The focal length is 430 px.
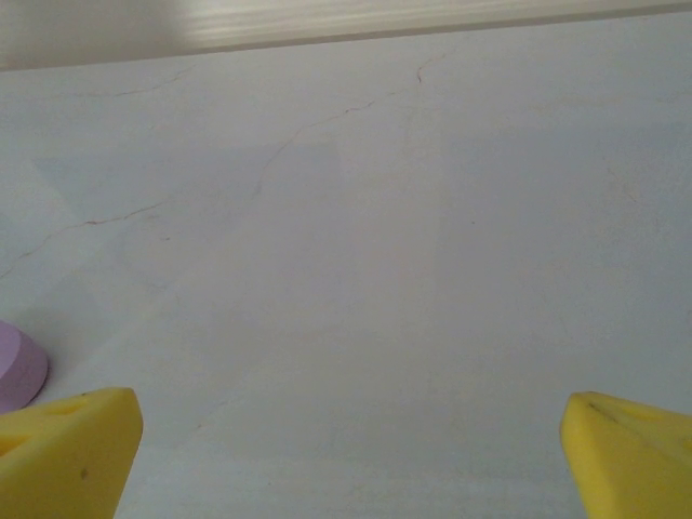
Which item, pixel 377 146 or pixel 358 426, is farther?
pixel 377 146

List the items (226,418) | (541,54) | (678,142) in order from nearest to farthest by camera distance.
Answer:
(226,418) → (678,142) → (541,54)

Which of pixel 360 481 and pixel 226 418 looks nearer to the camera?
pixel 360 481

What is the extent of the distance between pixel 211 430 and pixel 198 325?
0.174 ft

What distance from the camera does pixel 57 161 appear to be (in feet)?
1.041

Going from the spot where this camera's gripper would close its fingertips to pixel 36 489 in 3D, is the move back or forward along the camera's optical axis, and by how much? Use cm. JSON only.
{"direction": "back", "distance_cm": 2.9}

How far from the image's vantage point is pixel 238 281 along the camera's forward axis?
0.220 meters

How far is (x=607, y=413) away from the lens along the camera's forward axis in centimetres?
7.9

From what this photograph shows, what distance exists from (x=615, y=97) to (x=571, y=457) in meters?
0.278

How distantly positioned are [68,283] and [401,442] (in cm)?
19.8

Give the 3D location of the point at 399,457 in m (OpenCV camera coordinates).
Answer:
(0.021, 0.073, 0.156)

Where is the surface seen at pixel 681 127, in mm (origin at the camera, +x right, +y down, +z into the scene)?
(204, -80, 254)

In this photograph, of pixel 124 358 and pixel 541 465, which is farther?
pixel 124 358

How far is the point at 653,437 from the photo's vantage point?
0.069m

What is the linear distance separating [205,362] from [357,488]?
0.283 ft

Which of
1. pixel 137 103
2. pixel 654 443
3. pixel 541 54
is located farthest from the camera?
pixel 137 103

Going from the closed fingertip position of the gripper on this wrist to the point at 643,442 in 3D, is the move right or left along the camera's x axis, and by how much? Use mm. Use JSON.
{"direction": "right", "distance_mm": 48}

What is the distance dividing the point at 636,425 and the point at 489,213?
0.166 m

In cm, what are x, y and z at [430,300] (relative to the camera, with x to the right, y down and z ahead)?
(4.1, 1.9, 19.8)

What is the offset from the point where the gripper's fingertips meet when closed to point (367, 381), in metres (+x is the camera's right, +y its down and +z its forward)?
(0.008, 0.017, 0.083)

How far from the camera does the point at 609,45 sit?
32.6 cm

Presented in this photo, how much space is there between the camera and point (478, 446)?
0.155m

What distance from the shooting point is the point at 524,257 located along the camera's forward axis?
20.7cm

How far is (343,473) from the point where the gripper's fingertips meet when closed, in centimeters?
7.6

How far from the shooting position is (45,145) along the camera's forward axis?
0.336 metres

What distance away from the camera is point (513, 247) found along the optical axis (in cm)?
21.3
